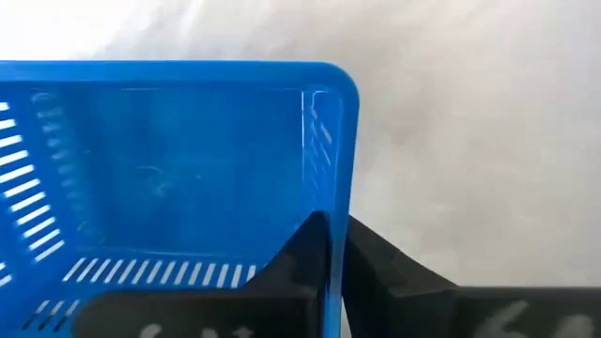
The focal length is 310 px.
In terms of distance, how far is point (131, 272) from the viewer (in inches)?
6.50

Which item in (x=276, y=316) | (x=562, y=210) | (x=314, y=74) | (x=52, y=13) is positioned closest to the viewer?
(x=276, y=316)

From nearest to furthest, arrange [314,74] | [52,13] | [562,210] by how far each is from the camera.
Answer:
[314,74], [52,13], [562,210]

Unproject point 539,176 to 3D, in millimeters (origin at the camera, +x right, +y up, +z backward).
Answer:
(120, -2, -153)

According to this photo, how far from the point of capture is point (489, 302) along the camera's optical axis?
0.115ft

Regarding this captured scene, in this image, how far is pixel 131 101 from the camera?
0.477 feet

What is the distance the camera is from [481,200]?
160mm

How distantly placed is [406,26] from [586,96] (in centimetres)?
8.9

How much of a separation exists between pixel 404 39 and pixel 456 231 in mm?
108

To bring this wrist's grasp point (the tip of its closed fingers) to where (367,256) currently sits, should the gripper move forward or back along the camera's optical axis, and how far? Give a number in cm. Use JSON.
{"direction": "back", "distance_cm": 3.9}

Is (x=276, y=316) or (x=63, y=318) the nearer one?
(x=276, y=316)

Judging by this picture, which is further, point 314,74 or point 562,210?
point 562,210

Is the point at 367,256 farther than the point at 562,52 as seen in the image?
No

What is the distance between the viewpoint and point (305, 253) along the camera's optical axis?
0.072 meters

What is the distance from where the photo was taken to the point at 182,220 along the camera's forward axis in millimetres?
171

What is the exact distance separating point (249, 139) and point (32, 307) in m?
0.129

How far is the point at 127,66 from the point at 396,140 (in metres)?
0.116

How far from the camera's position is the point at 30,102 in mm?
141

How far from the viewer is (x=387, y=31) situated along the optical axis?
0.409ft

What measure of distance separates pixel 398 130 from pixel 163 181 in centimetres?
12.4

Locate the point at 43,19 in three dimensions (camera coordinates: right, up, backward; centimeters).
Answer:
(-10.8, 6.3, -12.5)

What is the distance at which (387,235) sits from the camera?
0.171 m

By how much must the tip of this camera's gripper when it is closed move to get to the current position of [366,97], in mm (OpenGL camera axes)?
(18, 53, -27)

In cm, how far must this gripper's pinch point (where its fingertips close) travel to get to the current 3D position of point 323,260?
4.0

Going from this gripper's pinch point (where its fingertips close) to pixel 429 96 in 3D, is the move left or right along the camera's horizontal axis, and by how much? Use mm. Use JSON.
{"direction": "right", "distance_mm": 47}

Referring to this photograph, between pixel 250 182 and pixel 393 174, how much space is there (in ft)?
0.244

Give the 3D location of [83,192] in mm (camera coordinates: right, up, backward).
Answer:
(-121, -11, -165)
